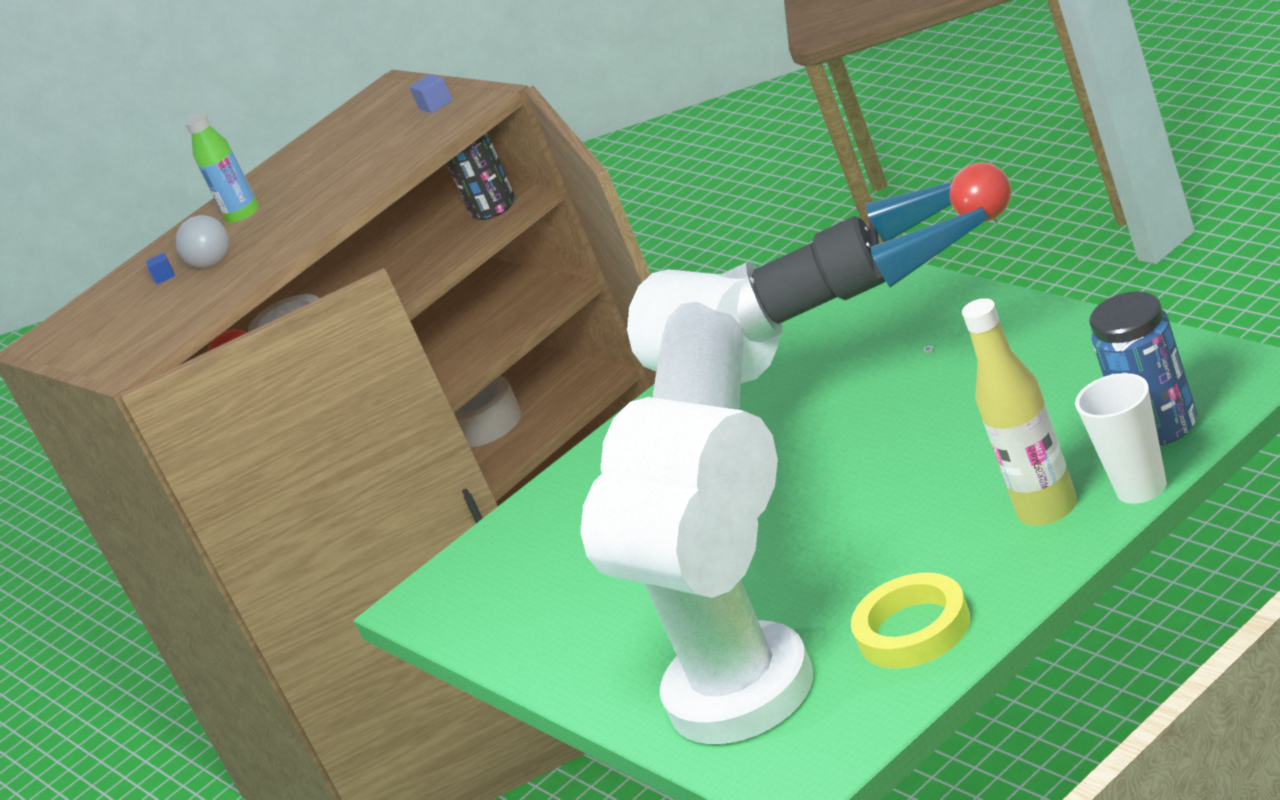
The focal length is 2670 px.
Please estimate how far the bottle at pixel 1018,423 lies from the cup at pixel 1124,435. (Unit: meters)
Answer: 0.1 meters
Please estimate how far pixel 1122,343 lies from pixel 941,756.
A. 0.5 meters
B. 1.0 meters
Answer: B. 1.0 meters
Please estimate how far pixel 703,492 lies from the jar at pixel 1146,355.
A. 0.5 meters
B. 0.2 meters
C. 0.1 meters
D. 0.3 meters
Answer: A. 0.5 meters
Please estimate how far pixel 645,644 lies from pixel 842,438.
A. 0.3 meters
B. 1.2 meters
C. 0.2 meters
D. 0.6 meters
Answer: A. 0.3 meters
